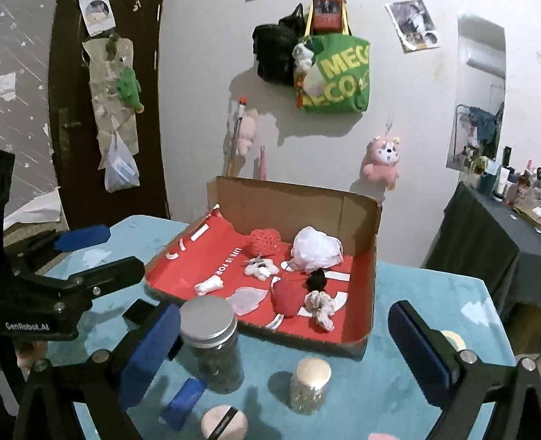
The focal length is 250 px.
Point (x=156, y=105) or point (x=382, y=140): which one is farther away from the camera?
Answer:
Farther: point (x=156, y=105)
Tell me the distance from the camera to point (x=434, y=203). No need to be exact.
Answer:
Roughly 44 inches.
Camera-wise, point (x=331, y=398) or point (x=243, y=125), which is closer?
Answer:
That's point (x=331, y=398).
